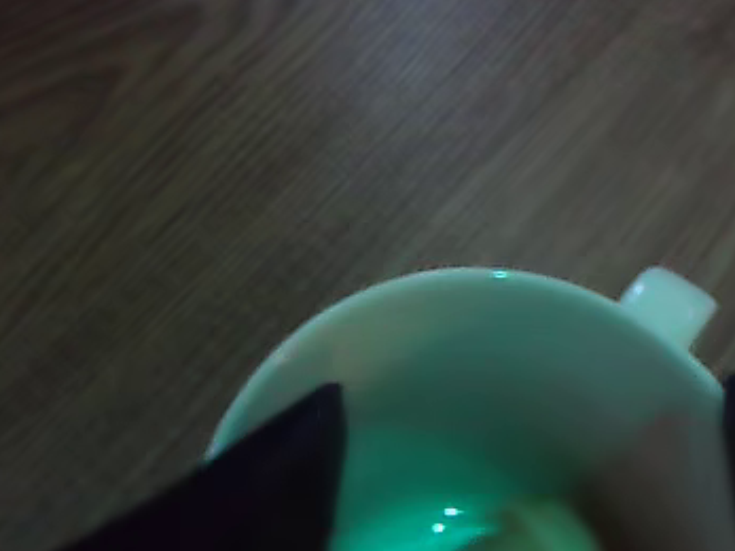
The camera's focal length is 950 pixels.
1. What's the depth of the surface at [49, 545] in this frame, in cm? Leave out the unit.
21.2
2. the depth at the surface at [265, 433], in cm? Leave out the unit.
11.5
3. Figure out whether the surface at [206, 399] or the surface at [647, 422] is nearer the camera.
surface at [647, 422]
